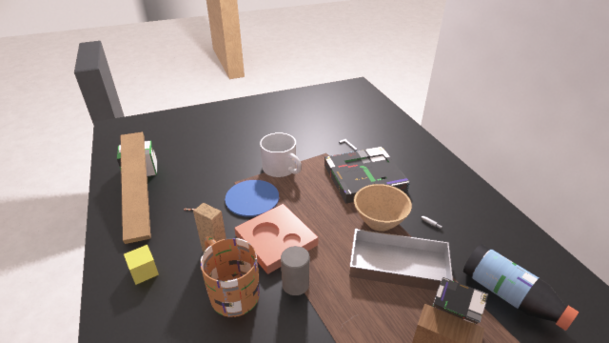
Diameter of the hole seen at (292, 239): 0.03 m
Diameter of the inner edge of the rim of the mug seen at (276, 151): 0.07 m
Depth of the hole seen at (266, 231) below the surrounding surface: 0.01 m
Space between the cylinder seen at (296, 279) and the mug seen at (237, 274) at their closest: 0.03 m
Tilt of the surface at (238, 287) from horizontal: 90 degrees
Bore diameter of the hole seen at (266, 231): 0.04 m
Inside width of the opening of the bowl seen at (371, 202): 0.09 m
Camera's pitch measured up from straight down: 52 degrees
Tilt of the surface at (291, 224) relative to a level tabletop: 0 degrees
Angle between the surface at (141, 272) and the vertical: 0 degrees
